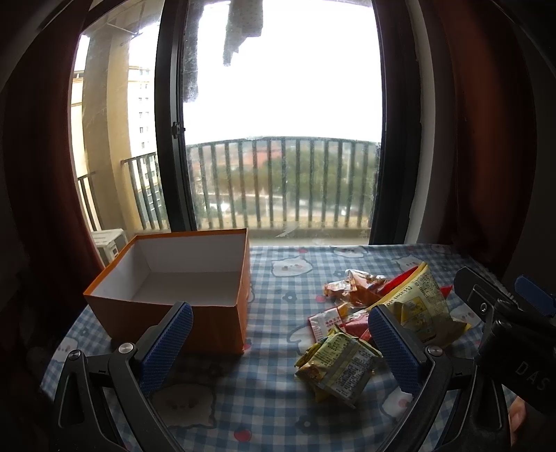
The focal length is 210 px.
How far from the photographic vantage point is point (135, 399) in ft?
0.129

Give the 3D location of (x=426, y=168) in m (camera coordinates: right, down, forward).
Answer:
(0.479, -0.245, 0.553)

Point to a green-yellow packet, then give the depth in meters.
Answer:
(339, 362), 0.238 meters

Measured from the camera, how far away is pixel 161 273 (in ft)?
1.626

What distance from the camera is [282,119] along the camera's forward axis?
0.638 meters

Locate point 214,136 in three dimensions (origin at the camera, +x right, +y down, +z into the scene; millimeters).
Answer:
(-232, -374, 663)

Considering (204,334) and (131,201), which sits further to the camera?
(131,201)

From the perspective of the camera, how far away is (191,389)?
247 mm

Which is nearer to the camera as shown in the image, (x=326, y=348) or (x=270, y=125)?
(x=326, y=348)

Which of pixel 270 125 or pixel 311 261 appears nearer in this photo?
pixel 311 261

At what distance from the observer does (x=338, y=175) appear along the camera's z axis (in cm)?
72.9

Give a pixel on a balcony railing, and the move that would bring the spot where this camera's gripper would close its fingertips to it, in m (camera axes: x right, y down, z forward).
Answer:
(281, 188), offset (0.004, -0.232, 0.629)

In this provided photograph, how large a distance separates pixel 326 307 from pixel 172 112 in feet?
2.446

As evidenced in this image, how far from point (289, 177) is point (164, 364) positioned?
73.2 cm

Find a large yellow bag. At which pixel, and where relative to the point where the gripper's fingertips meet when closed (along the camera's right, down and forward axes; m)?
(419, 309), offset (0.220, 0.072, 0.146)

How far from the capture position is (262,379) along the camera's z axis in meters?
0.273

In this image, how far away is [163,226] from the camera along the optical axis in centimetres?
236.3

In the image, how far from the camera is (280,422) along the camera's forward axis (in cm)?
21.0

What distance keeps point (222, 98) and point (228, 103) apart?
32 millimetres

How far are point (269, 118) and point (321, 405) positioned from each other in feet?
2.522

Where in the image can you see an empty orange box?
(181, 296)
